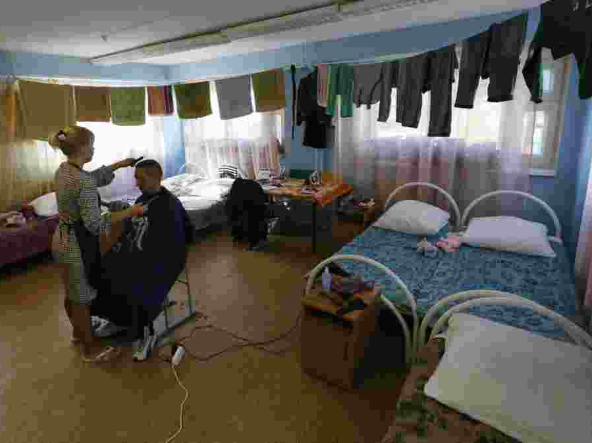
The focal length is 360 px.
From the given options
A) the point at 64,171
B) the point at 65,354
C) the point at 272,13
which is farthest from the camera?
the point at 272,13

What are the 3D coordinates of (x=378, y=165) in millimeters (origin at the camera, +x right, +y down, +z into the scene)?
(1011, -678, 4314)

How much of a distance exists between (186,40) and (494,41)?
117 inches

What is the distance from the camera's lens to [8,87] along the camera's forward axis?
13.8 ft

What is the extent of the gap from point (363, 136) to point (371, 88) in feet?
3.29

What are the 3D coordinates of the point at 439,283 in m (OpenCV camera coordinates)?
(1.02, 0.44, 2.51)

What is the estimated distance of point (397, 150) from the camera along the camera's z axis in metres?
4.19

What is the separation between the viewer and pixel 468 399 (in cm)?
133

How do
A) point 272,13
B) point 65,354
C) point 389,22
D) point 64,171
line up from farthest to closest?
point 389,22
point 272,13
point 65,354
point 64,171

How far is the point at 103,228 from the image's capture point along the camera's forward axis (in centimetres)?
224

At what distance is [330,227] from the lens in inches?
169

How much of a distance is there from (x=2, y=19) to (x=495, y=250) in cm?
454

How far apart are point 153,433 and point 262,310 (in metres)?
1.31

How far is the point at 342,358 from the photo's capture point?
209 centimetres

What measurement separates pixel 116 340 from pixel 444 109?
3.12 metres

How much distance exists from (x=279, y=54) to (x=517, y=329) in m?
4.54

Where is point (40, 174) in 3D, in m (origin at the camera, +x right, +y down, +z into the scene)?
(-3.28, -0.61, 4.61)

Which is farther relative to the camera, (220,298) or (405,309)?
(220,298)

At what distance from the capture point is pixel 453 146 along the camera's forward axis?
377 cm

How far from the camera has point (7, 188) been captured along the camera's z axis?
4.32m

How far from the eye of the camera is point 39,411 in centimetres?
207

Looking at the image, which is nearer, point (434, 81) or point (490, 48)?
point (490, 48)

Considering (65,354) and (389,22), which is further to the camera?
(389,22)
